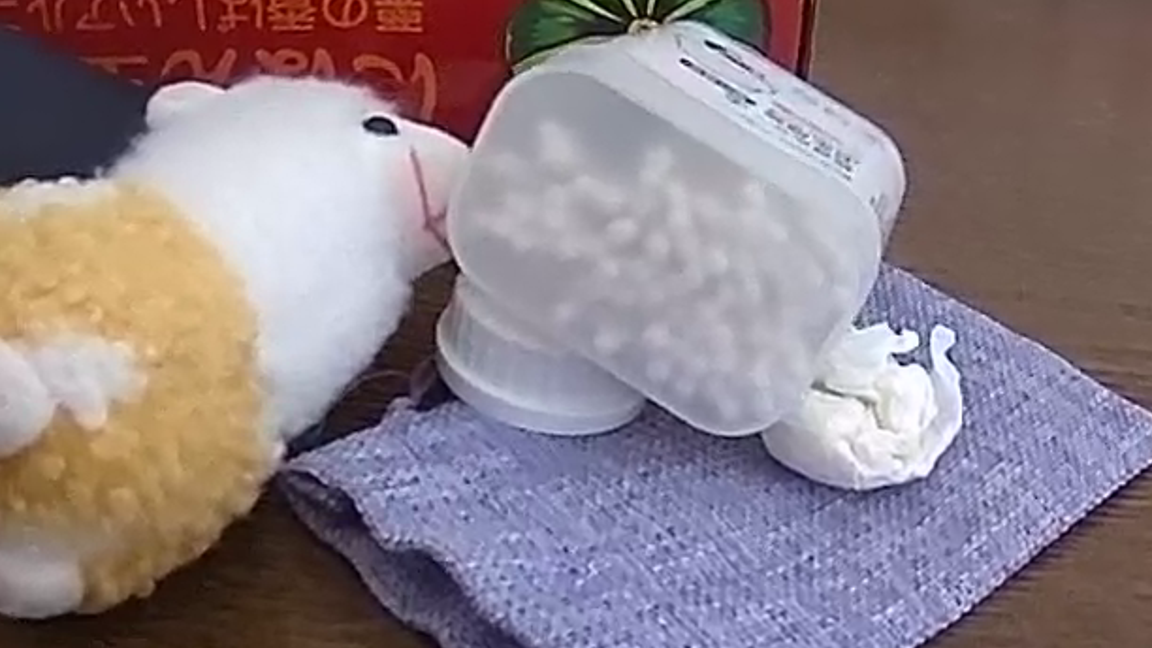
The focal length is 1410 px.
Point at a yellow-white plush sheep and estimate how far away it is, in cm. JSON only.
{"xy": [68, 377], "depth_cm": 18.6}
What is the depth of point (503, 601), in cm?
19.6
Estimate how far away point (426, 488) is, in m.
0.221
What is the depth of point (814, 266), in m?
0.206
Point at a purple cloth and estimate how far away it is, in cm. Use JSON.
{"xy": [644, 590], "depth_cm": 20.3}
